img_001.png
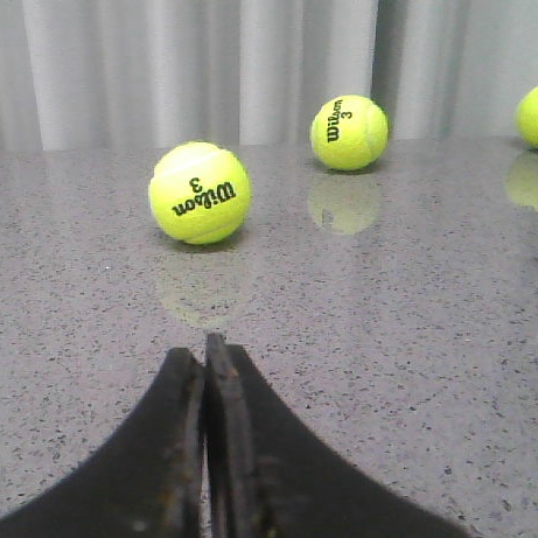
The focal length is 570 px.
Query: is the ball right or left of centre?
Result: right
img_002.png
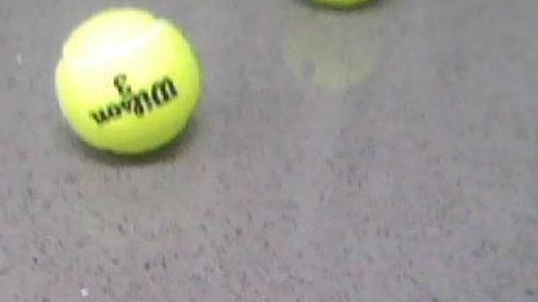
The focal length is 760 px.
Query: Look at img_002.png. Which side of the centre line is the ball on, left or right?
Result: left
